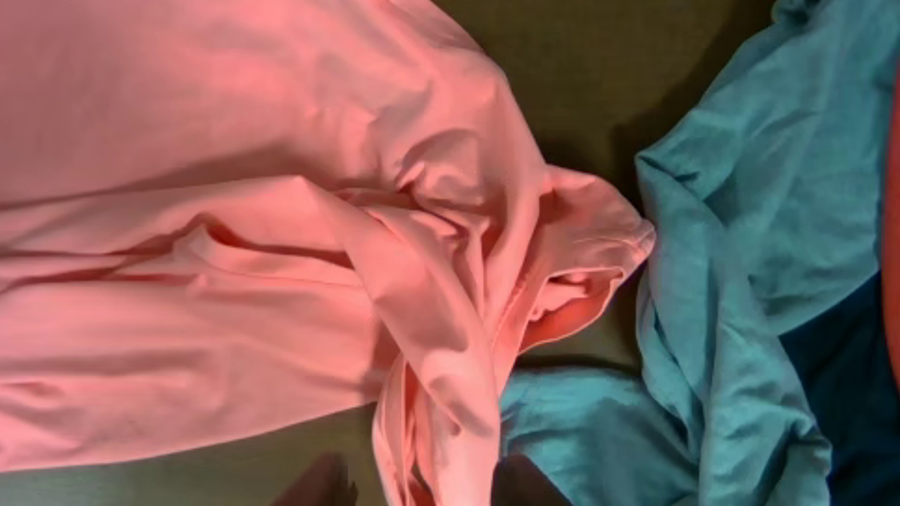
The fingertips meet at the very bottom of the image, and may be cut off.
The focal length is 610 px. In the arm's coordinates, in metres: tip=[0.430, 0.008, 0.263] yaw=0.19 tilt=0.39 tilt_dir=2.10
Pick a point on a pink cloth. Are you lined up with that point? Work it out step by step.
Pink cloth: pixel (211, 226)
Where the gripper would land: (478, 311)
Gap right in the image ≈ -0.156 m
Gap up in the image ≈ 0.041 m
Image right, in the arm's axes = (cos(yaw), sin(yaw)) = (cos(0.19), sin(0.19)) = (0.982, 0.189)
Image up, in the arm's axes = (-sin(yaw), cos(yaw)) = (-0.189, 0.982)
Move = gap right · image right + gap up · image up = -0.156 · (0.982, 0.189) + 0.041 · (-0.189, 0.982) = (-0.161, 0.011) m
New position = tip + move = (0.430, 0.008) + (-0.161, 0.011) = (0.269, 0.019) m
Length of the move = √((-0.161)² + 0.011²) = 0.161 m
Lined up (within 0.02 m)? 0.161 ≥ 0.02, so no
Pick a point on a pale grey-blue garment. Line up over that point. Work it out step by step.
Pale grey-blue garment: pixel (761, 177)
Where the gripper would land: (478, 311)
Gap right in the image ≈ 0.142 m
Gap up in the image ≈ 0.066 m
Image right, in the arm's axes = (cos(yaw), sin(yaw)) = (cos(0.19), sin(0.19)) = (0.982, 0.189)
Image up, in the arm's axes = (-sin(yaw), cos(yaw)) = (-0.189, 0.982)
Move = gap right · image right + gap up · image up = 0.142 · (0.982, 0.189) + 0.066 · (-0.189, 0.982) = (0.127, 0.092) m
New position = tip + move = (0.430, 0.008) + (0.127, 0.092) = (0.557, 0.100) m
Length of the move = √(0.127² + 0.092²) = 0.157 m
Lined up already (within 0.02 m)? 0.157 ≥ 0.02, so no
